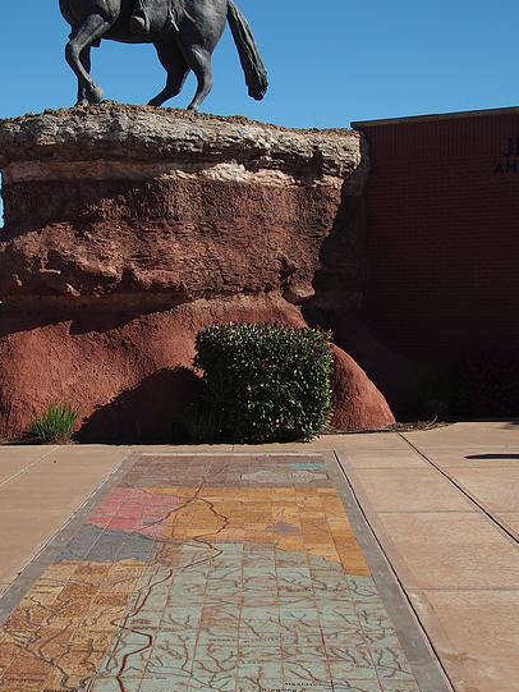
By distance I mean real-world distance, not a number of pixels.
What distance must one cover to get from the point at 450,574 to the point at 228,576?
1.39 metres

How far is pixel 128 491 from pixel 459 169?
29.4ft

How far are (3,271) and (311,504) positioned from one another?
6.32 meters

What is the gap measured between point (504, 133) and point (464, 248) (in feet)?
6.21

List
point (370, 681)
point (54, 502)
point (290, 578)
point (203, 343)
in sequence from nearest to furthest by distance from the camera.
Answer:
point (370, 681) < point (290, 578) < point (54, 502) < point (203, 343)

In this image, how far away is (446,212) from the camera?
14.6 m

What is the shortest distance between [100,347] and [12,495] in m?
4.29

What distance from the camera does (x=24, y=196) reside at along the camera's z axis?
12.1 metres

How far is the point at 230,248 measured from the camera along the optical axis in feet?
41.4

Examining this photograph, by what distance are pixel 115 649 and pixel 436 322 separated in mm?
11185

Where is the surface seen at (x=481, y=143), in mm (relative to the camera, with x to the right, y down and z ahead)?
(3532, -3234, 14435)

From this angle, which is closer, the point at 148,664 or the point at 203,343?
the point at 148,664

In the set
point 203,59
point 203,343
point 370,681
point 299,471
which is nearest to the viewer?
point 370,681

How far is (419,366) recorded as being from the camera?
1422cm

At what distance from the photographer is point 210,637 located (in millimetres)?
4507

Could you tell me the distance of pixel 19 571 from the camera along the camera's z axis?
5.61 m

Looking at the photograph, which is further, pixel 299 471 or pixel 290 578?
pixel 299 471

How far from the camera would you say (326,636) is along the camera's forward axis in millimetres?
4562

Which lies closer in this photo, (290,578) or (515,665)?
(515,665)

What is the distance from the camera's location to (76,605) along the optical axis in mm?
4947

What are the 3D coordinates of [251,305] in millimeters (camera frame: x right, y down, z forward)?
(-127, -596, 12875)

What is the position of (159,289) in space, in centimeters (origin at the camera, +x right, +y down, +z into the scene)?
(-138, -78, 1211)

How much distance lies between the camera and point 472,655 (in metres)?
4.38
